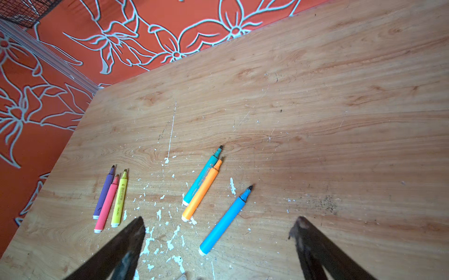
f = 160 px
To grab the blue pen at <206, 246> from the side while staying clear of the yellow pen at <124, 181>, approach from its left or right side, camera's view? right
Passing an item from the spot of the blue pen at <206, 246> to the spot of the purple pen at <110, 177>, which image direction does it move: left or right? left
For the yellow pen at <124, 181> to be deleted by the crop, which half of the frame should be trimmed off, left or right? left
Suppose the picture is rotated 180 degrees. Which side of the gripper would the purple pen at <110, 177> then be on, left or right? right
